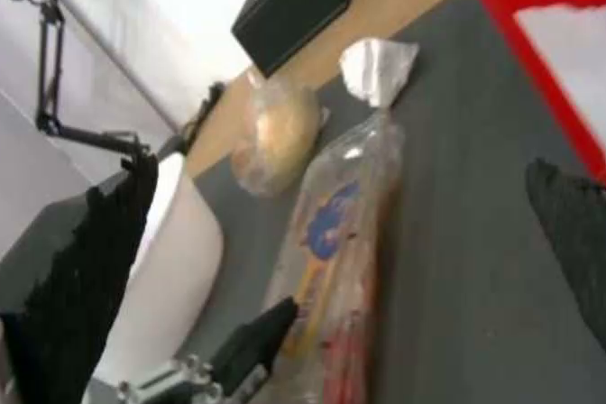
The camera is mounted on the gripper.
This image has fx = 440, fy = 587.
Planning a pinch grasp on the white tissue: how wide is it in cm? A rough figure will do.
7 cm

